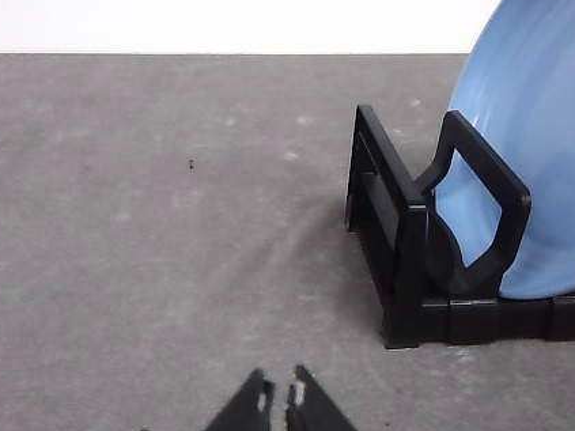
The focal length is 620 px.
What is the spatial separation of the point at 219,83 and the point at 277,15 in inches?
5.21

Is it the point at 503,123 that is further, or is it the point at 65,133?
the point at 65,133

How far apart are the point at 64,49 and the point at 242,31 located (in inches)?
8.09

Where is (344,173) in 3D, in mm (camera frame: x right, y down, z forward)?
(43, -31, 463)

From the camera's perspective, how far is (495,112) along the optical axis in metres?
0.383

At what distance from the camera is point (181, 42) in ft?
2.361

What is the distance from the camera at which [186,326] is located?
308 mm

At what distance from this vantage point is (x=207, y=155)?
1.592 feet

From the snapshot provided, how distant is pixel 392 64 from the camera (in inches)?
27.48

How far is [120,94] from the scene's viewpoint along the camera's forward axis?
1.973ft

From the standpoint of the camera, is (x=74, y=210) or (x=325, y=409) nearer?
(x=325, y=409)

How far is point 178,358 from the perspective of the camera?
0.289 meters

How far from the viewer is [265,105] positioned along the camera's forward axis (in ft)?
1.912

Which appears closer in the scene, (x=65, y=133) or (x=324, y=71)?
(x=65, y=133)

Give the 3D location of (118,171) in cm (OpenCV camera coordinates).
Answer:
(-12.5, -3.2, 45.8)

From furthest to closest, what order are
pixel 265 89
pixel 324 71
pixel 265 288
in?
pixel 324 71
pixel 265 89
pixel 265 288

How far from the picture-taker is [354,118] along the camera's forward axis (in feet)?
1.833

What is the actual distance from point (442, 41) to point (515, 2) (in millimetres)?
377

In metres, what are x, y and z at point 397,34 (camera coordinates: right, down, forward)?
(0.128, -0.210, 0.729)

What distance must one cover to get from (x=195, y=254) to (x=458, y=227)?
153mm

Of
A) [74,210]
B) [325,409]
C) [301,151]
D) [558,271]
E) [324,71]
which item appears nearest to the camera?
[325,409]

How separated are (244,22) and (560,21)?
16.82 inches

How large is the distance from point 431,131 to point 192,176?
216 mm
